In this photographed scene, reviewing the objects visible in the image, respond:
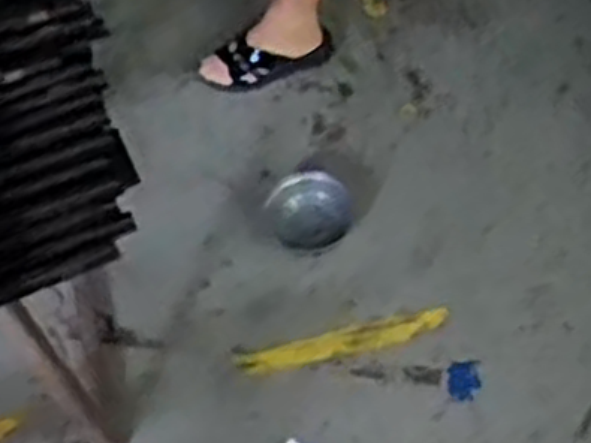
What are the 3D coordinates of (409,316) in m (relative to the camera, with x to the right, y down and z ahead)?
(0.165, 0.137, 1.521)

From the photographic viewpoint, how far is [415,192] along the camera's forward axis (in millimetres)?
1555

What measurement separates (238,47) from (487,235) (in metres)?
0.51

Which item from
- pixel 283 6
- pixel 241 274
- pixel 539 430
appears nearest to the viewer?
pixel 539 430

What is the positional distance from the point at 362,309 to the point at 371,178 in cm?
20.7

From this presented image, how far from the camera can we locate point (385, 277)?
1557 mm

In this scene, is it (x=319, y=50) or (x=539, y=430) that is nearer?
(x=539, y=430)

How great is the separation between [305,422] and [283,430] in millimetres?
31

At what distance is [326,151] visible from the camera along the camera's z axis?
5.413 feet

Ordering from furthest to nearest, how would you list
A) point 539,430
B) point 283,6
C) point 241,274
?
point 283,6 > point 241,274 > point 539,430

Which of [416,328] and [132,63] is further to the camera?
[132,63]

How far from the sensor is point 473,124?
1.56 m

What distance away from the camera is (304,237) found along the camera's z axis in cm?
152.6

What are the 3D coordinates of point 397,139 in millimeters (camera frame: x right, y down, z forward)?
(155, -124, 1598)

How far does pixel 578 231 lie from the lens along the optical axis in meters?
1.49

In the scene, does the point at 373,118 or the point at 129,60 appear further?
the point at 129,60

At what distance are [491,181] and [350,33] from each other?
35.4 cm

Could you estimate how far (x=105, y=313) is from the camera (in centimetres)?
152.8

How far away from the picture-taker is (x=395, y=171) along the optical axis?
157.7cm

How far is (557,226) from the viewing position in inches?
58.50

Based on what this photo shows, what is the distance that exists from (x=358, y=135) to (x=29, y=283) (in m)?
0.74

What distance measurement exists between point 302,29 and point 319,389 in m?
0.58

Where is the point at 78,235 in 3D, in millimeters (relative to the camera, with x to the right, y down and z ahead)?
(-200, 13, 1000)
